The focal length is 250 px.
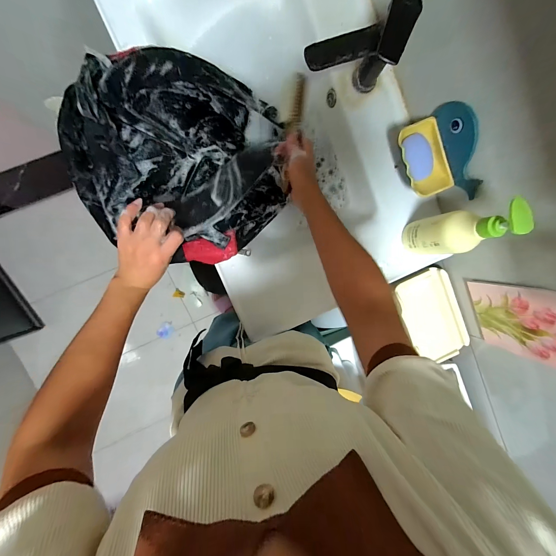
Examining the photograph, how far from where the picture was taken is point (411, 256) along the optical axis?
531mm

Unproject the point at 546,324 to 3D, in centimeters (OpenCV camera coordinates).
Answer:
(44.3, 7.8, 40.9)

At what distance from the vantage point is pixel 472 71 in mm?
370

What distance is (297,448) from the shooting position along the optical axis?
0.20m

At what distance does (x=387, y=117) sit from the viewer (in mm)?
498

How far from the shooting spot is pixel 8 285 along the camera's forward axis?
1180 millimetres

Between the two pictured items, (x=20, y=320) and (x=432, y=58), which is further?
(x=20, y=320)

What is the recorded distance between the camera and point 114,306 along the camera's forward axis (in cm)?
34.5

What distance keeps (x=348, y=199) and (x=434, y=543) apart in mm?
552

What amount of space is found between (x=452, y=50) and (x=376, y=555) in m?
0.61

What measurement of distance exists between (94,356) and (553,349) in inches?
27.48

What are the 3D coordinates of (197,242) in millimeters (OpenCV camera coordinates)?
(-141, -62, 430)

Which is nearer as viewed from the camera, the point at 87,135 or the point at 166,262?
the point at 166,262

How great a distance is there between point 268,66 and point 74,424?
0.68m

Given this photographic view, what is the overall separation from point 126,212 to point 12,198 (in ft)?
4.57

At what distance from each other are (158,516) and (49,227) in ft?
4.68

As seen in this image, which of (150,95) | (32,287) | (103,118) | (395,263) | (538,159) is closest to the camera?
(538,159)

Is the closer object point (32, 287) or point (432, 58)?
point (432, 58)

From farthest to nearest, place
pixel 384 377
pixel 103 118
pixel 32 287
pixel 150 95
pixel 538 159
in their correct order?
pixel 32 287 > pixel 150 95 > pixel 103 118 > pixel 538 159 > pixel 384 377

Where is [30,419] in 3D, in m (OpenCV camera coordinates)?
(-0.261, 0.149, 0.261)

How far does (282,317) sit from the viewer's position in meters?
0.52

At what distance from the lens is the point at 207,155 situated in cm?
45.3

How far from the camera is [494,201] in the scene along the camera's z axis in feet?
1.33
